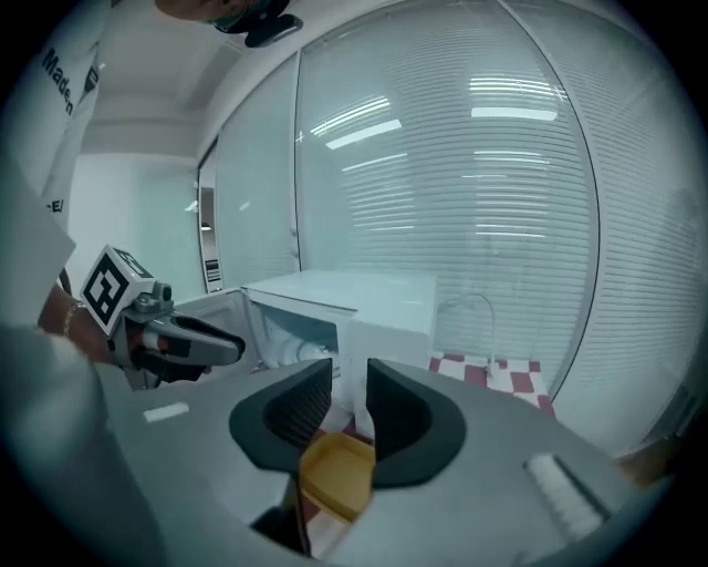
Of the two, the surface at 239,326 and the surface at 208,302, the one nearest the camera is the surface at 208,302.
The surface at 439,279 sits 0.485 meters from the camera.
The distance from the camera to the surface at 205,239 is 1.749 meters.
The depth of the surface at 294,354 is 0.456 meters.
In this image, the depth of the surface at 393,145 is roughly 0.460 meters.
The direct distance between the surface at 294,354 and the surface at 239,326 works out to 0.177 meters.
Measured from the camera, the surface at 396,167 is 0.475 meters away.
